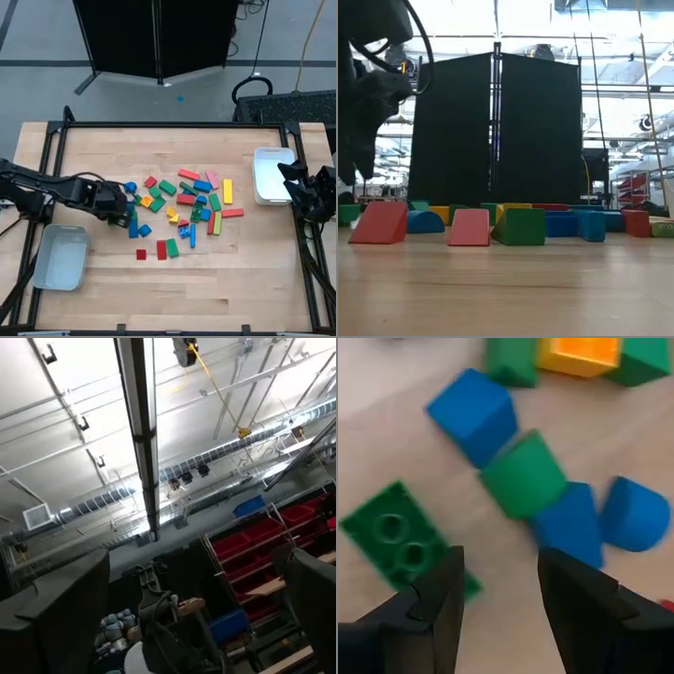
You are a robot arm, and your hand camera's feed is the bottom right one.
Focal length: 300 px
the blue cube near (472, 412) physical width (cm)	4
the blue cube near (472, 412) depth value (cm)	13
the rounded green block near (524, 476) camera depth (cm)	14
